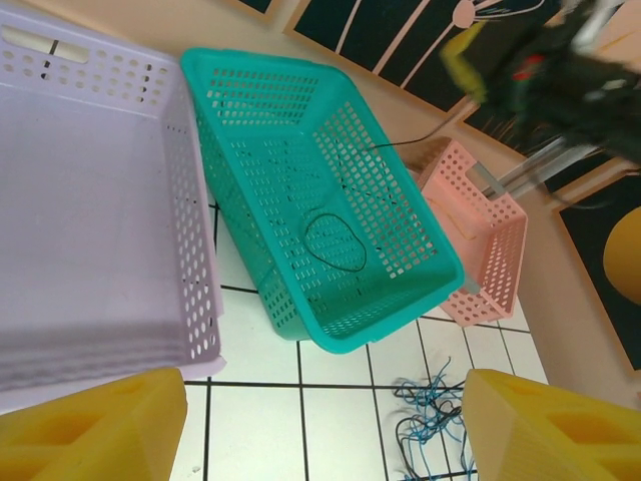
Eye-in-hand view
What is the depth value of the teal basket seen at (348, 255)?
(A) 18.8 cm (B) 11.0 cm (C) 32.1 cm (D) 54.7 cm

D

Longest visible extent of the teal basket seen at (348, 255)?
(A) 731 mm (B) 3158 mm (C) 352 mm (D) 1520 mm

C

